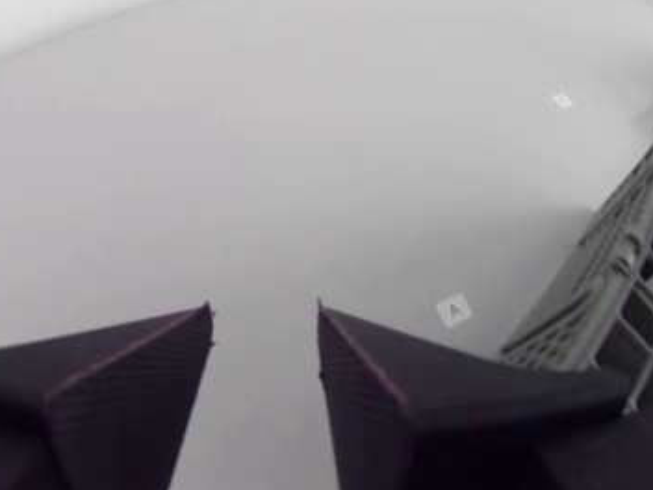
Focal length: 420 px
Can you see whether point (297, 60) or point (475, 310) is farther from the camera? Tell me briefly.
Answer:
Of point (297, 60) and point (475, 310), the one farther from the camera is point (297, 60).
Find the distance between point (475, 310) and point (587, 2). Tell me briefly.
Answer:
Going straight from point (475, 310) to point (587, 2) covers 0.522 m.
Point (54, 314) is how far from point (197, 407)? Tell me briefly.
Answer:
The Euclidean distance from point (197, 407) to point (54, 314) measures 0.099 m.
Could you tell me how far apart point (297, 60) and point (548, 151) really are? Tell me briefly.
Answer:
The distance separating point (297, 60) and point (548, 151) is roughly 0.209 m.
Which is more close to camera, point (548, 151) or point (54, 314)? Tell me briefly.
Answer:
Of point (54, 314) and point (548, 151), the one nearer the lens is point (54, 314).
